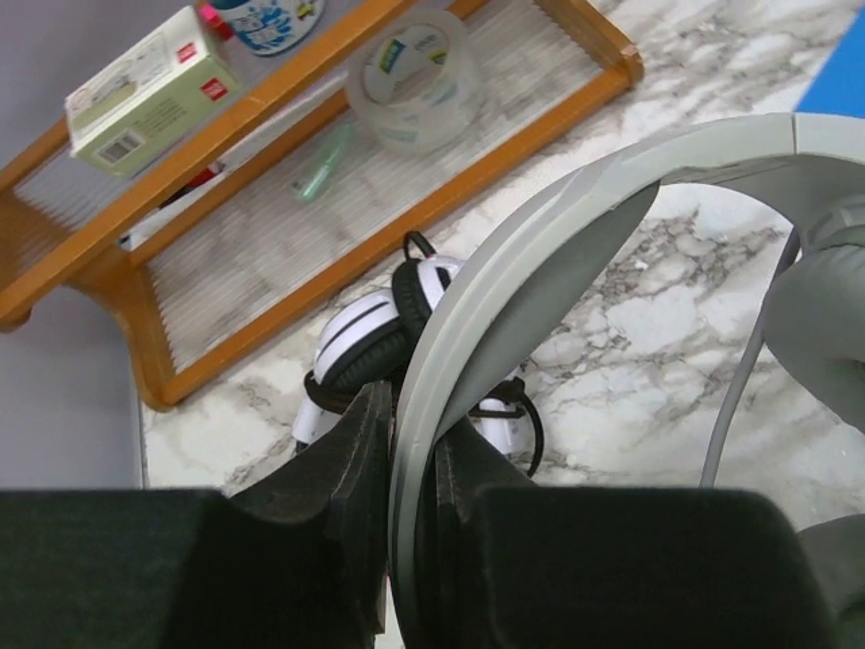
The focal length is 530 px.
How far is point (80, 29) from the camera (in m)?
0.419
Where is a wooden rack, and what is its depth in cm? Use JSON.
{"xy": [68, 242], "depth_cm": 36.3}
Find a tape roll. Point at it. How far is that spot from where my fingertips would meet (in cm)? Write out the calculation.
Where the fingertips would meet: pixel (413, 398), depth ≈ 14.9 cm
Tape roll: pixel (419, 114), depth ≈ 42.0 cm
Forward = object depth - fingertip depth = 42.0 - 14.9 = 27.1 cm
Right of the fingertips ≈ -0.7 cm
Down from the fingertips ≈ -19.1 cm
Straight-line distance = √(forward² + right² + down²) = √(27.1² + (-0.7)² + (-19.1)²) = 33.2 cm
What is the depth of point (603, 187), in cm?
9.8
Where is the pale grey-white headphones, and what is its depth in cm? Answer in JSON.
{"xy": [800, 162], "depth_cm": 11.1}
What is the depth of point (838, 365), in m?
0.135
